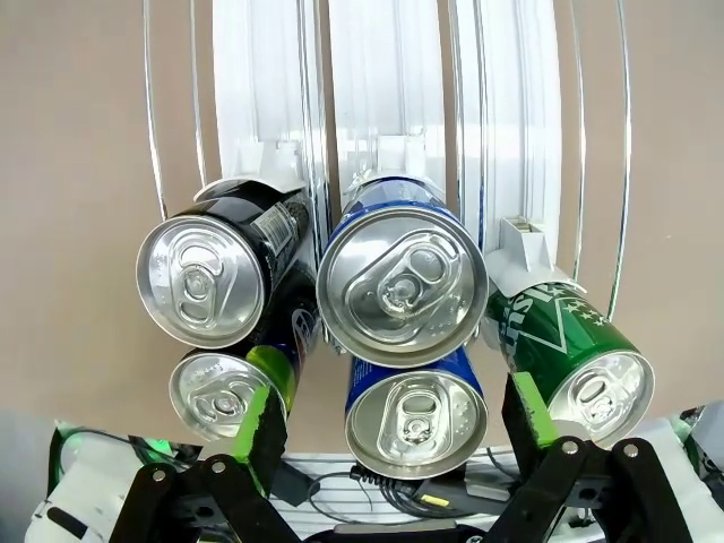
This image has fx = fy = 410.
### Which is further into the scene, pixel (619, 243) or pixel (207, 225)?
pixel (619, 243)

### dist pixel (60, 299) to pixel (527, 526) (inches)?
14.5 inches

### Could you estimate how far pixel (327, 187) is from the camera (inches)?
9.6 inches

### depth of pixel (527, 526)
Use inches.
2.7 inches

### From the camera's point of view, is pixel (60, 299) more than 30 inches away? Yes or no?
no

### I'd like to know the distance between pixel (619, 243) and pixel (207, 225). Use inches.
10.5 inches

